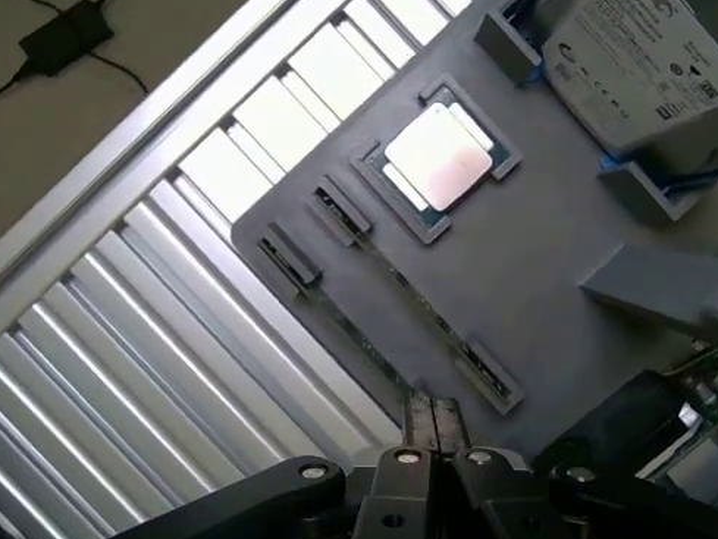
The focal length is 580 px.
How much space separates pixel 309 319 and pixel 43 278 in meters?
0.15

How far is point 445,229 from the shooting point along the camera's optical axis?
0.29m

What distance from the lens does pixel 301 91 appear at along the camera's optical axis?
0.30 m

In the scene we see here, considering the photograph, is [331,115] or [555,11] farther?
[331,115]

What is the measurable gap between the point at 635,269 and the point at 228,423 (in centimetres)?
21.9

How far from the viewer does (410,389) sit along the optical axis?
0.30m

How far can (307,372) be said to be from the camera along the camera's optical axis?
0.31 m

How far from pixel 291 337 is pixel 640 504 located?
0.761ft

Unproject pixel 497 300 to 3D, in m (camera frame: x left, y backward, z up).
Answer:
(-0.071, -0.293, -0.016)

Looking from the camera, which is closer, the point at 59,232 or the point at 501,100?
the point at 501,100

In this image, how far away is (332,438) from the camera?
31.2cm

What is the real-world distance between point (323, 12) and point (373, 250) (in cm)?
12.7

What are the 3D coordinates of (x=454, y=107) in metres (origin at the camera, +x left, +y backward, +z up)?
(-0.046, -0.277, 0.079)

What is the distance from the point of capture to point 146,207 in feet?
1.02

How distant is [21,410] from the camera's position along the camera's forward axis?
322 mm

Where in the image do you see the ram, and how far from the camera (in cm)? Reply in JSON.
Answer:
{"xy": [385, 322], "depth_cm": 29.8}

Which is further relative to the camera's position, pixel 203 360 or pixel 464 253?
pixel 203 360

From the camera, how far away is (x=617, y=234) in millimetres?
288
